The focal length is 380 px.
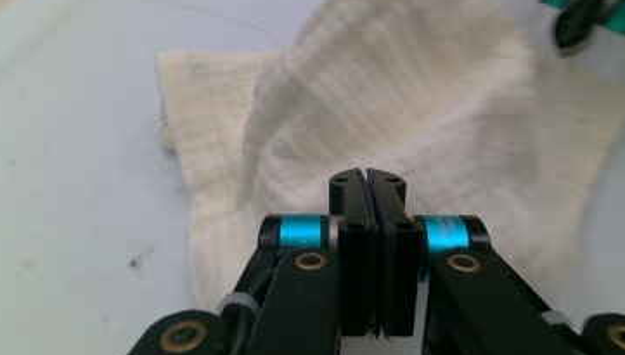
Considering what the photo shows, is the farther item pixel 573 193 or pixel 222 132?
pixel 222 132

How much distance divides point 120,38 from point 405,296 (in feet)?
0.90

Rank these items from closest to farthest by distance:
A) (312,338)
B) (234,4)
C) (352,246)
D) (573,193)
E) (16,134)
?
(312,338) → (352,246) → (573,193) → (16,134) → (234,4)

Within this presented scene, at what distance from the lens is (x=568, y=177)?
17.9cm

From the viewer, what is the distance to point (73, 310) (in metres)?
0.18

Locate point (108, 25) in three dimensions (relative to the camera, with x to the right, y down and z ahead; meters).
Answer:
(-0.148, -0.110, 0.278)

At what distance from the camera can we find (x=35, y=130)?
23.5 cm

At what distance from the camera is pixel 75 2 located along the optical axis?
0.30 meters

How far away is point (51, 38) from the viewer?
277mm

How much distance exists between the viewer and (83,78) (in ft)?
0.83

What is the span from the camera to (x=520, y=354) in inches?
1.97

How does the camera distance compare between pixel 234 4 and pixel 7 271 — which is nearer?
pixel 7 271

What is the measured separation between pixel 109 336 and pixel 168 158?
93mm

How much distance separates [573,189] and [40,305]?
260mm

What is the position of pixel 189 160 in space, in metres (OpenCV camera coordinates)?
(-0.064, -0.009, 0.201)

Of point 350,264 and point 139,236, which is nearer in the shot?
point 350,264

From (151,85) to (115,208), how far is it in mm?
86

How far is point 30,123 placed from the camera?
0.781 feet

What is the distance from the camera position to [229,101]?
0.22 metres

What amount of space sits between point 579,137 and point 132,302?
23.6cm

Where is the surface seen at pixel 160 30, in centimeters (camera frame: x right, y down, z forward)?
(-10.7, -10.3, 26.9)

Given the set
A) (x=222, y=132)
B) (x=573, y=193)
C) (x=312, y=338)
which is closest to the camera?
(x=312, y=338)

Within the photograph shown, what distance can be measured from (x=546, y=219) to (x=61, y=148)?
0.865ft
